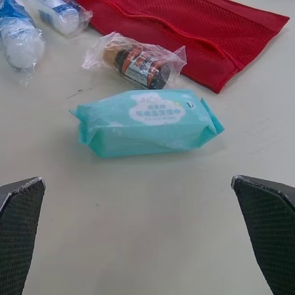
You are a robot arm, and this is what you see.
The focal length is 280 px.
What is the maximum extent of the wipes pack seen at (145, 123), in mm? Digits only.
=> 106
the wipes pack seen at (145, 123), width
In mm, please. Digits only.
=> 50
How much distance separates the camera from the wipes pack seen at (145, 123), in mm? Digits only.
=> 195
